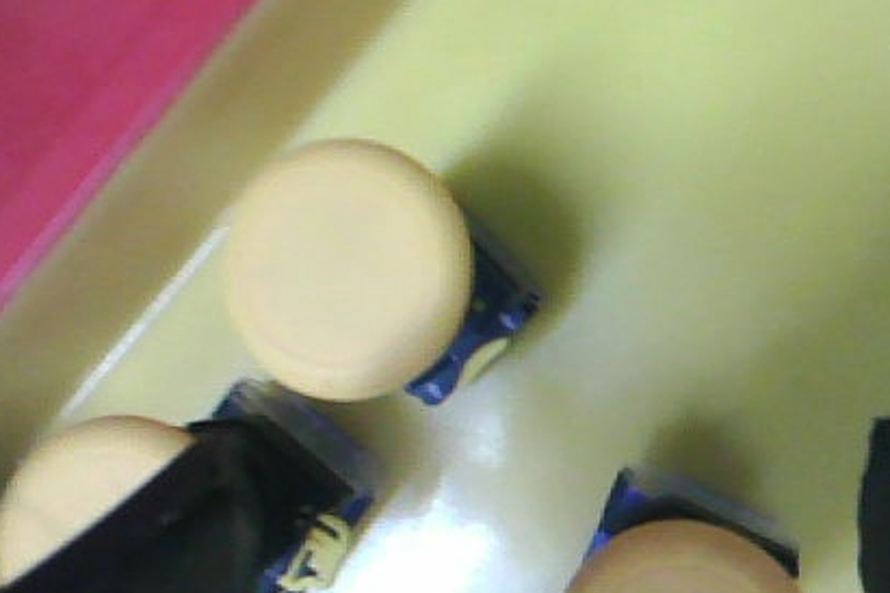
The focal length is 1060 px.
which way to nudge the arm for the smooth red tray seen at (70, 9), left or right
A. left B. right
A

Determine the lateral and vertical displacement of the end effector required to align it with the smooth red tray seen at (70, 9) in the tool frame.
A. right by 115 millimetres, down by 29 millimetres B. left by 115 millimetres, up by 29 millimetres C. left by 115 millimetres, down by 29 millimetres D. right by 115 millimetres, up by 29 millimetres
B

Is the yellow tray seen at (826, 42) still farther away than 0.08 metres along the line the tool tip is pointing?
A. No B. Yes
B

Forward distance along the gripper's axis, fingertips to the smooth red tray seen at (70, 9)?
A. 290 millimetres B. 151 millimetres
B

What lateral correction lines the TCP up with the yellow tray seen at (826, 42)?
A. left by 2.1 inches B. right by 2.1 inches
B

